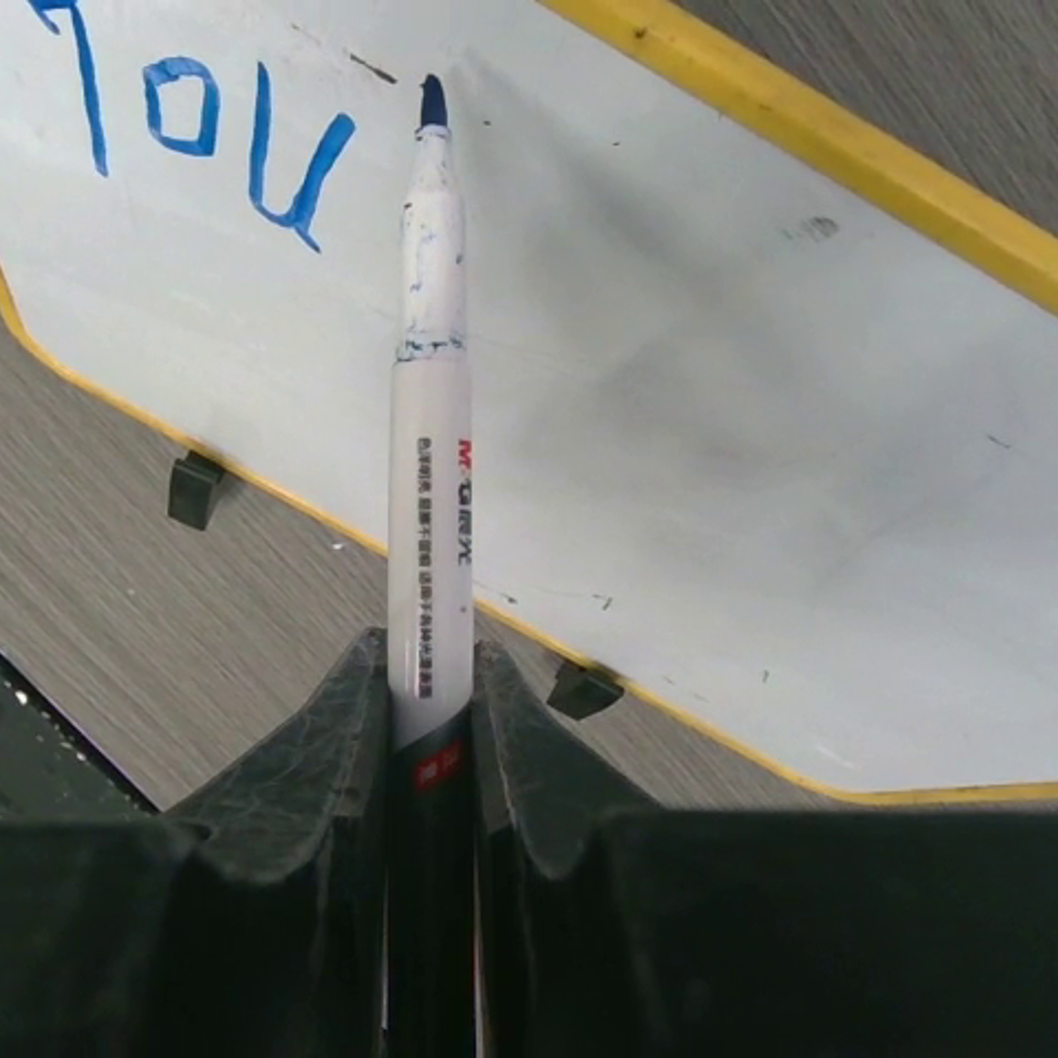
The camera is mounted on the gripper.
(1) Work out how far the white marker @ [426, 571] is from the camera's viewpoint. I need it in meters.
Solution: 0.113m
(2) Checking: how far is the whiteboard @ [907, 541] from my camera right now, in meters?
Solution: 0.166m
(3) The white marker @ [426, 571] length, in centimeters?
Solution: 8.0cm
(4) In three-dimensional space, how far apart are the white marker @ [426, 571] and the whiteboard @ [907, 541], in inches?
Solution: 3.9in
